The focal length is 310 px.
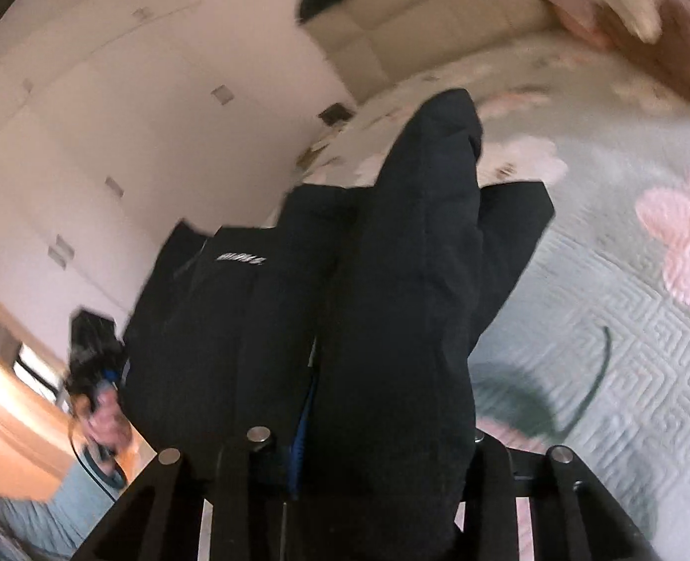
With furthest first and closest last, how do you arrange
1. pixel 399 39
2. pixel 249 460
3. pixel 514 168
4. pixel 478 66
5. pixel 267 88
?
1. pixel 267 88
2. pixel 399 39
3. pixel 478 66
4. pixel 514 168
5. pixel 249 460

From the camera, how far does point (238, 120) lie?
5.154ft

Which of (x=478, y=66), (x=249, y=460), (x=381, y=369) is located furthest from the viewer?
(x=478, y=66)

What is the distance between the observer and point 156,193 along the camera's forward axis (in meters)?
1.241

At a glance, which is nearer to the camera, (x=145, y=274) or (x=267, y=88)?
(x=145, y=274)

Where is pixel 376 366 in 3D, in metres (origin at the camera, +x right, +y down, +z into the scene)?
(0.009, 0.026, 0.091)

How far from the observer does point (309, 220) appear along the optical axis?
16.5cm

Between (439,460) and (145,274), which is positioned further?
(145,274)

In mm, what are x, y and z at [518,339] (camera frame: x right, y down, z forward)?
(134, 45, 206)

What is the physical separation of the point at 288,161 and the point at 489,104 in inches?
58.56

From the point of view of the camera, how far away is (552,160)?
309 mm

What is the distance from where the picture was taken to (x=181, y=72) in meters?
1.283

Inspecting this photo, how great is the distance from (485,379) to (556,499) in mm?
168

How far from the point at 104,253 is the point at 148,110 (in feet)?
2.542

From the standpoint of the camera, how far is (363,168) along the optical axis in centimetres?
68.7

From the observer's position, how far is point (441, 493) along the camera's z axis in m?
0.064

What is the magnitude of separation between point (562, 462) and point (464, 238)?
94mm

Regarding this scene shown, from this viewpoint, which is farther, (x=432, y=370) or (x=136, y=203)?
(x=136, y=203)

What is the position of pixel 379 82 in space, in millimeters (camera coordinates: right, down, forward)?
(162, -1039, 1347)

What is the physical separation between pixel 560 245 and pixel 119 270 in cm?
148.9

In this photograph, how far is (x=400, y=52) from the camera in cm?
116.8

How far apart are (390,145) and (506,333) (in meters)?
0.612

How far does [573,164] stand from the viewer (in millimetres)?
281
